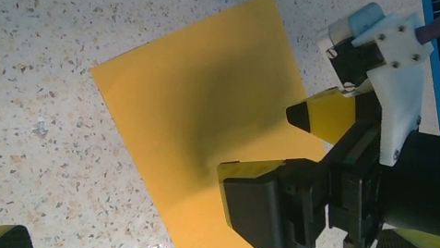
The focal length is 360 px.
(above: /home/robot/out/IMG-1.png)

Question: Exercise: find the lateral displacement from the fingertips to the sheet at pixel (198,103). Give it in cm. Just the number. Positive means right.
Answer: -0.4

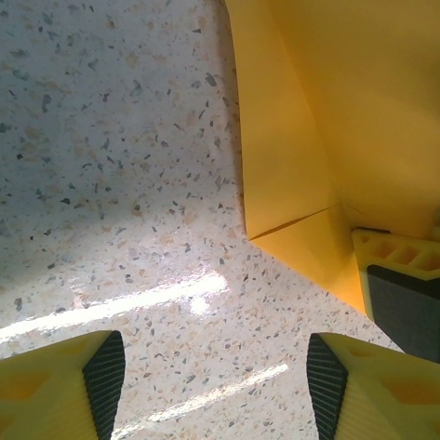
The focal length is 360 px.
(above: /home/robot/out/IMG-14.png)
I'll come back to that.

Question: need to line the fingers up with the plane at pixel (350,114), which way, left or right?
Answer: right

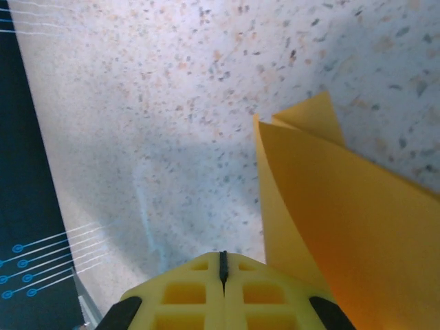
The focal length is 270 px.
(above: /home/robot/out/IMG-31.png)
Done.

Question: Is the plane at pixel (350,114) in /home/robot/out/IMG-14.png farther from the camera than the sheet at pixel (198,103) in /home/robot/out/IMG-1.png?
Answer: no

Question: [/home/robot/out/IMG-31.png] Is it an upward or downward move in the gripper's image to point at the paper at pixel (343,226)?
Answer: up

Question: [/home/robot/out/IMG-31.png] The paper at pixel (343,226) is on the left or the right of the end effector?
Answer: right

